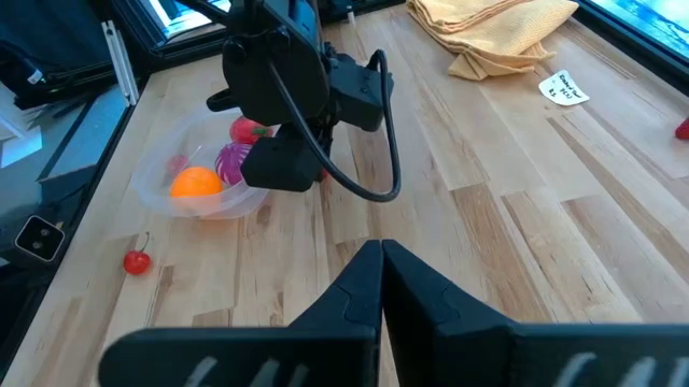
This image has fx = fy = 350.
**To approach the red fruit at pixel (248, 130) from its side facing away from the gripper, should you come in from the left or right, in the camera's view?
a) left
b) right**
a

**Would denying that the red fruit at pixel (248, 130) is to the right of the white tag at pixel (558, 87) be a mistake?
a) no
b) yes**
a

